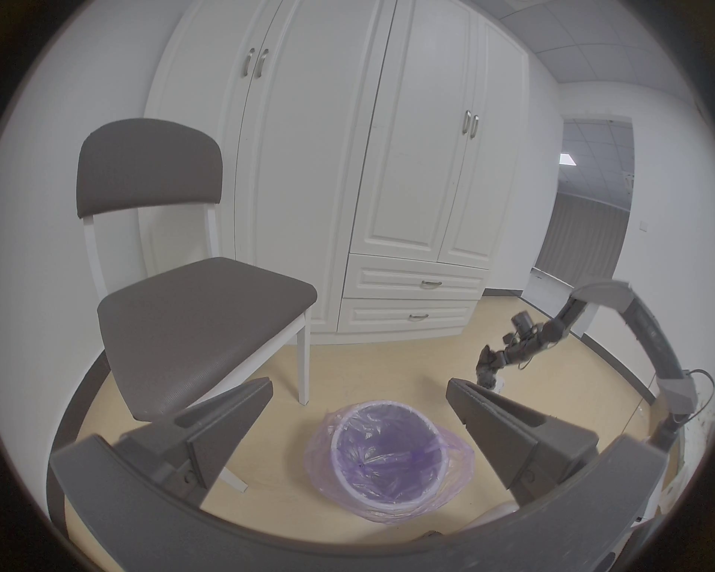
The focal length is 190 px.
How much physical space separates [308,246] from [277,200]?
18.6 cm

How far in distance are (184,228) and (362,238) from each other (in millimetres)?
624

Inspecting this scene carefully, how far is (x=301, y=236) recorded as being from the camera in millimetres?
628

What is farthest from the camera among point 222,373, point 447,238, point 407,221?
point 447,238

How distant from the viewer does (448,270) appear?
845 millimetres

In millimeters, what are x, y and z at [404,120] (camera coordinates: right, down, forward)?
(162, -569, 521)

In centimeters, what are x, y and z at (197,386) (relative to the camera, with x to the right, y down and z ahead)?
(-17.9, 11.2, 16.3)

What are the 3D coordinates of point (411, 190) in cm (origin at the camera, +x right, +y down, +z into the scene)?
(19.8, -35.1, 64.6)

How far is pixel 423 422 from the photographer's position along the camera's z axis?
360 millimetres

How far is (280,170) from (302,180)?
74mm

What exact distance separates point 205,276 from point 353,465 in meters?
0.51

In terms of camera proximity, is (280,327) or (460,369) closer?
(280,327)

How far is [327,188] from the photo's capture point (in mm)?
578

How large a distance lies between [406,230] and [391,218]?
0.08 m

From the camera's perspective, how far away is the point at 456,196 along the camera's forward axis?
694mm

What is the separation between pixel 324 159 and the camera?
53.3 centimetres

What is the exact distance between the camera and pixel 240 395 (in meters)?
0.07

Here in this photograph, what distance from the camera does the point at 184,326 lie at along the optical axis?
0.23 metres

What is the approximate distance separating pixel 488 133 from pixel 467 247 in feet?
1.74

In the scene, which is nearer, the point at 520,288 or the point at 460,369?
the point at 460,369

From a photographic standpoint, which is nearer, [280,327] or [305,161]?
[280,327]

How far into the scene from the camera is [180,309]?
10.01 inches

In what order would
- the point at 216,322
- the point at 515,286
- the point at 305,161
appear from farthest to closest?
the point at 515,286 → the point at 305,161 → the point at 216,322
